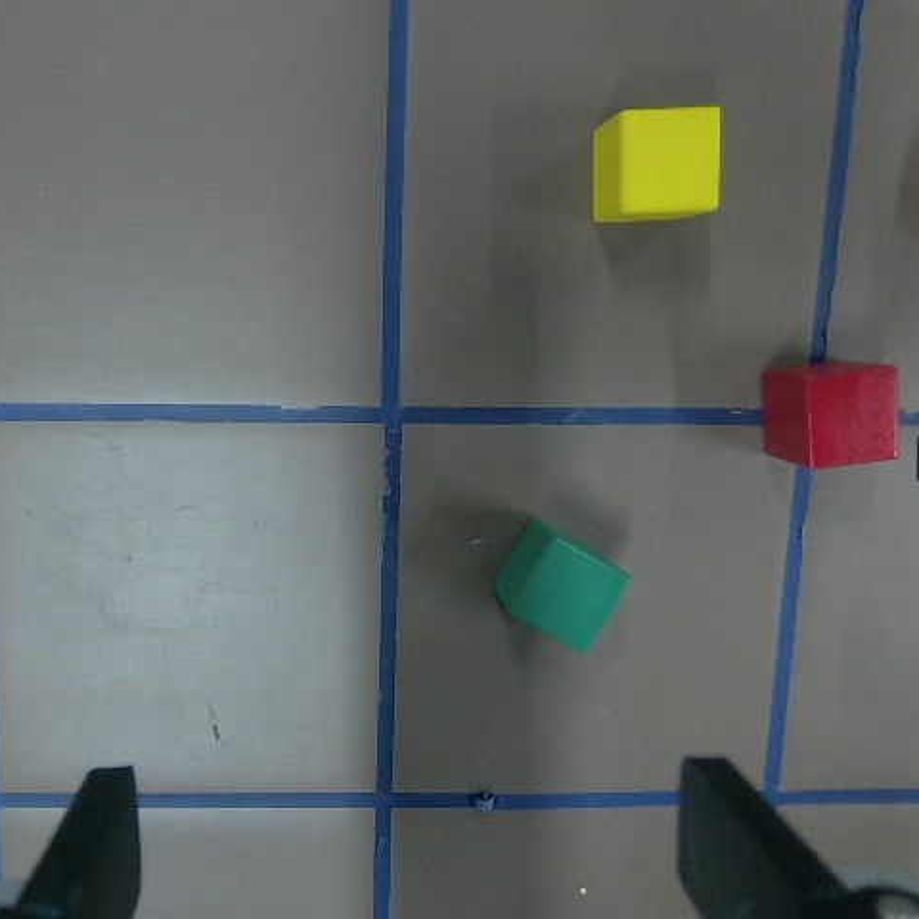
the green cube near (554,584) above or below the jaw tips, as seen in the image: Above.
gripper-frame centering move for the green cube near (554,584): 10.2 cm right, then 4.1 cm down.
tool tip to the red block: 39.7 cm.
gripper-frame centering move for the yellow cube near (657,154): 14.4 cm right, then 17.7 cm up.
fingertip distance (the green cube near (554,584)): 32.5 cm.
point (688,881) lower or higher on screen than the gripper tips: Lower.
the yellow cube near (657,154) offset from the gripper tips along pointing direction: 29.7 cm.
